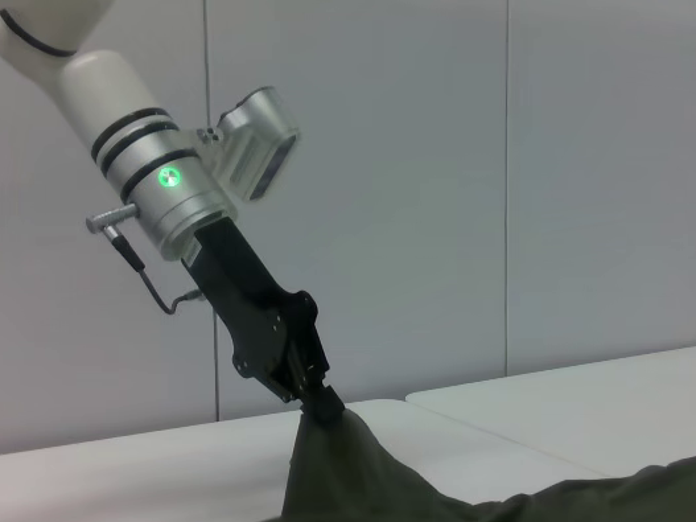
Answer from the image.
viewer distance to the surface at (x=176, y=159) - 559 mm
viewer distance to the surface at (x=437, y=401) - 936 mm
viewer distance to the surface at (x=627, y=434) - 783 mm
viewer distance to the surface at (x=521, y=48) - 1039 mm
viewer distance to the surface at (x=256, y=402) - 910 mm
